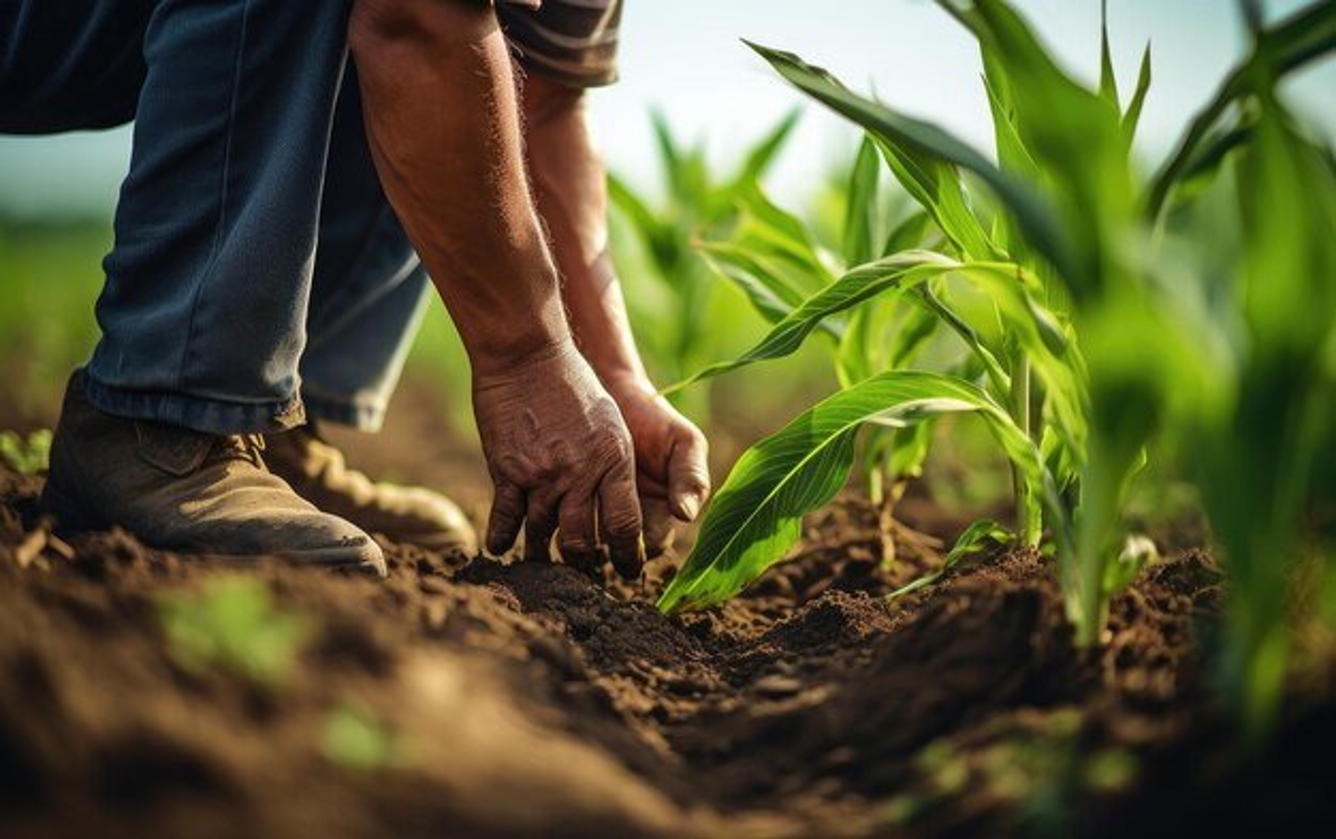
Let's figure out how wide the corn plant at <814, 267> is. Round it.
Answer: I'd put it at 0.4 meters.
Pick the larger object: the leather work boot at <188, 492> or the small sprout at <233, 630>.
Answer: bigger is the leather work boot
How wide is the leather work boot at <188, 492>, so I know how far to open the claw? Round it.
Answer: That'd be about 0.1 meters.
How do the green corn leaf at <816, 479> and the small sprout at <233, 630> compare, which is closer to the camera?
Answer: That's the small sprout.
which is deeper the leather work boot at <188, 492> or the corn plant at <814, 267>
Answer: The corn plant is the more distant one.
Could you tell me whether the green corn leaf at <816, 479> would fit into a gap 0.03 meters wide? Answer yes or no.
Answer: No
